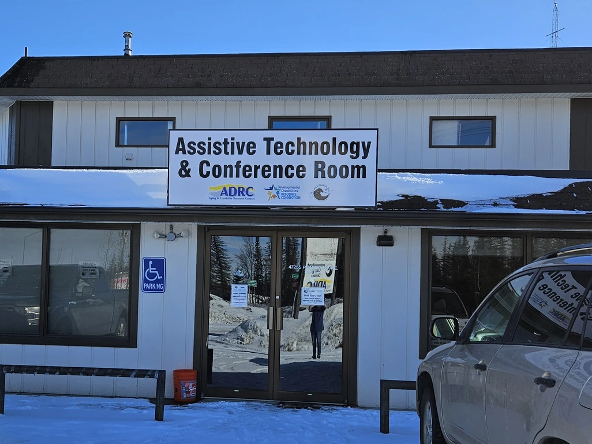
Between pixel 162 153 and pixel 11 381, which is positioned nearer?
pixel 11 381

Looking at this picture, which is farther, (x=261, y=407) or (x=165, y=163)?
(x=165, y=163)

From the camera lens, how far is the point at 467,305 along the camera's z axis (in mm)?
10023

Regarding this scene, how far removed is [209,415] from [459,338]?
4008 mm

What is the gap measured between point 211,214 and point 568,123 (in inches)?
265

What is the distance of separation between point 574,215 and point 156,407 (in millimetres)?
5798

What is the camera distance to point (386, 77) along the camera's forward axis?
12.8 metres

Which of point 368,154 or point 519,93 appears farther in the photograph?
point 519,93

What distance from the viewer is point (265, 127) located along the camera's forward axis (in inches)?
499

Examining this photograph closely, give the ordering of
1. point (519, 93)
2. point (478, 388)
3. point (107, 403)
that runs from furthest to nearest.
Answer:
point (519, 93) > point (107, 403) > point (478, 388)

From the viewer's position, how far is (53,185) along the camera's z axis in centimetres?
1010

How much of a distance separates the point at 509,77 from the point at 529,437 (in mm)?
9744

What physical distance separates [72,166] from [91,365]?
3902 millimetres

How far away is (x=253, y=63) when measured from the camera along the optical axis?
44.1 feet

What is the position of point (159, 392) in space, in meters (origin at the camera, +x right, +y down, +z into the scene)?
(-1.62, 2.03, 8.24)

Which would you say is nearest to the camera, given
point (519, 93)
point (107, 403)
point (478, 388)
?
point (478, 388)

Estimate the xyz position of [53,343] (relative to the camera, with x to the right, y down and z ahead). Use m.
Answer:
(-3.43, 1.72, 9.73)

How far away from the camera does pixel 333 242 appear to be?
10.1 m

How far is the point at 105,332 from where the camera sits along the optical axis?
388 inches

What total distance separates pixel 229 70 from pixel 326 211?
469 centimetres

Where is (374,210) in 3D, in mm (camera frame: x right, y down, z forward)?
(1011, -144, 9581)

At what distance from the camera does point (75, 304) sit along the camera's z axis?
992 cm

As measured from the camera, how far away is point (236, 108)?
41.8 feet
